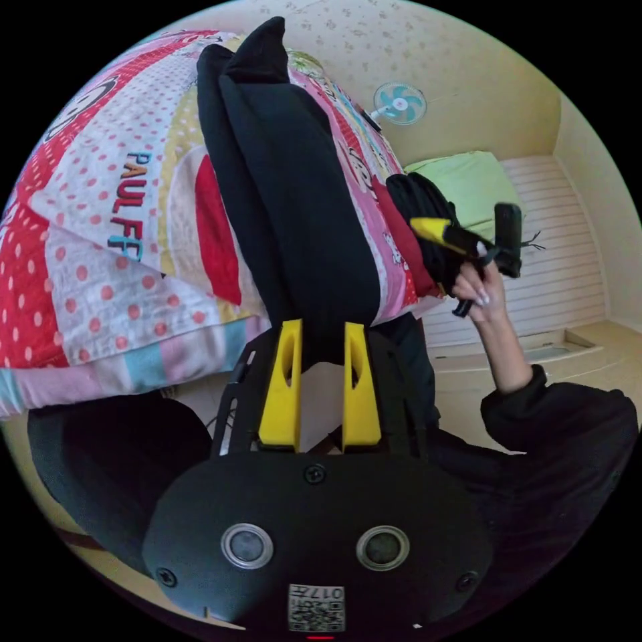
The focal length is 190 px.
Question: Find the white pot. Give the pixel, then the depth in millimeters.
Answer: not in view

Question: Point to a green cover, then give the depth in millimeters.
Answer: (x=461, y=180), 1172 mm

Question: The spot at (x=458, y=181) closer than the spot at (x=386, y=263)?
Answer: no

